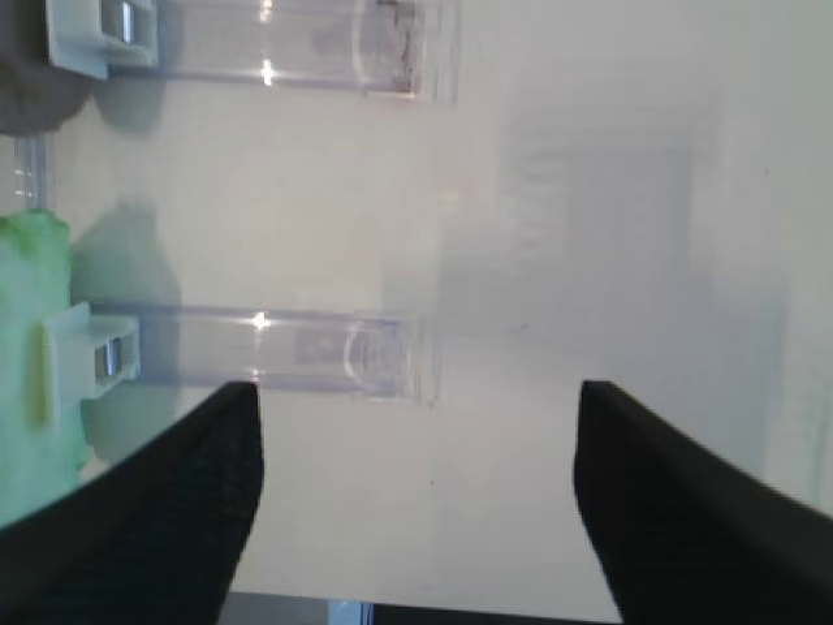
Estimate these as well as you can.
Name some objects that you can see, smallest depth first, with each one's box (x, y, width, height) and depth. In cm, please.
dark gray round object: [0, 0, 94, 135]; 21.1 cm
green cloth: [0, 210, 87, 316]; 23.0 cm
clear plastic tube: [115, 0, 346, 102]; 25.4 cm
clear plastic tube: [14, 135, 38, 75]; 26.1 cm
clear plastic tube: [92, 303, 347, 101]; 27.4 cm

